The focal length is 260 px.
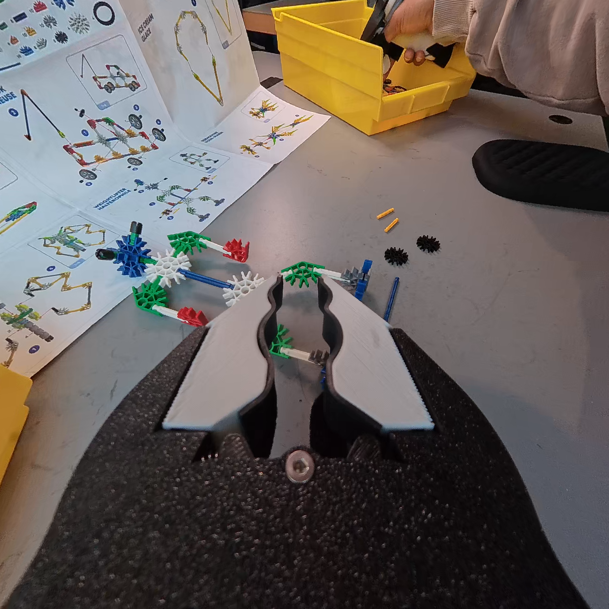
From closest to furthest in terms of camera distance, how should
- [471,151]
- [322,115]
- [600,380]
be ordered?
1. [600,380]
2. [471,151]
3. [322,115]

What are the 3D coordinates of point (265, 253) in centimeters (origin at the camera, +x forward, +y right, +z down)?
(26.1, -4.0, -5.2)

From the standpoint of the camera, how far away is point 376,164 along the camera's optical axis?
0.36 metres

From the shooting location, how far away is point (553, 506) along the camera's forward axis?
148 mm

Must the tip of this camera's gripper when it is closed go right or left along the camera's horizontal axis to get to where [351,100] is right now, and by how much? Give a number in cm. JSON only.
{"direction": "right", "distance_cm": 7.2}

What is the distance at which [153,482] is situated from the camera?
0.05 metres

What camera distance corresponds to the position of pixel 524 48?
30.8 centimetres

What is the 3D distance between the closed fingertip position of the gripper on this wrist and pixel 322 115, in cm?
42.8

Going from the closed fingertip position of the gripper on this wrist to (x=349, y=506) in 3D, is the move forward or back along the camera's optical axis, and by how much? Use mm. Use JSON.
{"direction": "back", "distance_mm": 106}

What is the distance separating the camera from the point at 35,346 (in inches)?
7.80

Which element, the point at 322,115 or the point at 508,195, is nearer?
the point at 508,195

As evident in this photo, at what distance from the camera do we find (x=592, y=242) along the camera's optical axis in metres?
0.27

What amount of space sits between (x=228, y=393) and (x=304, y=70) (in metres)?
0.57

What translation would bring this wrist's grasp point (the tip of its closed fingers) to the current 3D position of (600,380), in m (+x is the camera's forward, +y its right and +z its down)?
(0.037, 0.220, 0.071)

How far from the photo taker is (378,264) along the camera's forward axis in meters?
0.25

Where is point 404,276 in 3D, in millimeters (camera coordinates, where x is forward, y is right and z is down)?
(245, 96, -27)

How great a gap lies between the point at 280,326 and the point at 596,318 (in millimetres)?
271

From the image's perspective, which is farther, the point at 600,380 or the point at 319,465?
the point at 600,380

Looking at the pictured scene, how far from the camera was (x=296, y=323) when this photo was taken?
215mm

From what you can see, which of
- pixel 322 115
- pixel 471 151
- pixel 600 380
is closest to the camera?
pixel 600 380

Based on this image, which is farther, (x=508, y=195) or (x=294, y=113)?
(x=294, y=113)

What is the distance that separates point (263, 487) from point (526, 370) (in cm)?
22.8

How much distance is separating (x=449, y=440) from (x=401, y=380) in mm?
19

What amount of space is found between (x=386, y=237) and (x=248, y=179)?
0.638ft

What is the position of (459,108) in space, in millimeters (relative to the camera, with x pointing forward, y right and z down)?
(468, 285, -360)

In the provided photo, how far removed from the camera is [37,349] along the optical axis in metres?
0.20

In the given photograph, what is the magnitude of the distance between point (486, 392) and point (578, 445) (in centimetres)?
5.7
